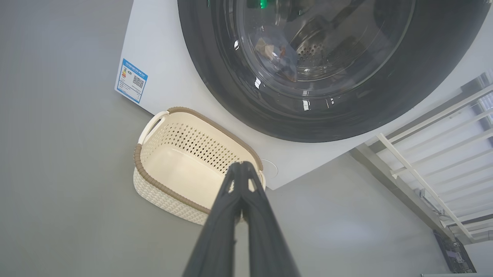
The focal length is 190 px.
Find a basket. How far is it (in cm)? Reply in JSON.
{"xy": [187, 149], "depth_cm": 55.7}
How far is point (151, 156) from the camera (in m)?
0.488
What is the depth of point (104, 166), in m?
0.415
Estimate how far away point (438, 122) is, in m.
1.265
